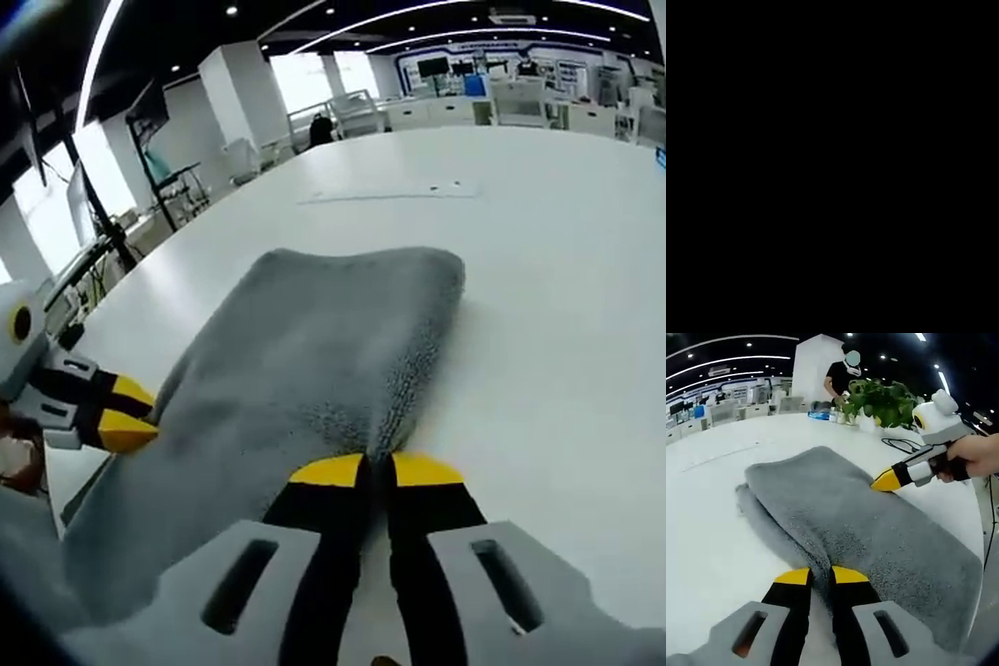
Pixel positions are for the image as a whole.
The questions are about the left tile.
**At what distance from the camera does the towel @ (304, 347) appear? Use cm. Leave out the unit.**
17.2

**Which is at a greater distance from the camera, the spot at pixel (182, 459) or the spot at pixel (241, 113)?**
spot at pixel (241, 113)

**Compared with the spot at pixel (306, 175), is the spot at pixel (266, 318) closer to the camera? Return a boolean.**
True

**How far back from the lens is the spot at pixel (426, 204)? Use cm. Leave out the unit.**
30.0

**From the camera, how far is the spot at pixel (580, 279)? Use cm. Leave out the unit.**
15.1

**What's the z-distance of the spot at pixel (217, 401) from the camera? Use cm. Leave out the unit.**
17.2

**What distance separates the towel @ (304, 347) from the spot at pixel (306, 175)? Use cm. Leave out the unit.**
57.2

